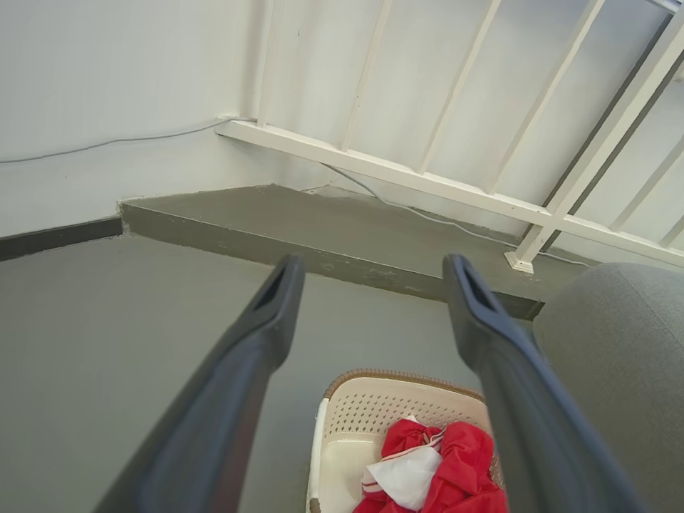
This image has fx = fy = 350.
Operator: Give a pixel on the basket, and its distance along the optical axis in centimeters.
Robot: (362, 416), 55.2 centimeters
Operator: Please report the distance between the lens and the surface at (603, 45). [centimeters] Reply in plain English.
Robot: From the viewpoint of this photo, the surface at (603, 45) is 78.6 centimeters away.
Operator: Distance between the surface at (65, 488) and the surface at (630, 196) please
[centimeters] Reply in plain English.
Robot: Straight-line distance, the surface at (65, 488) to the surface at (630, 196): 141.4 centimeters.
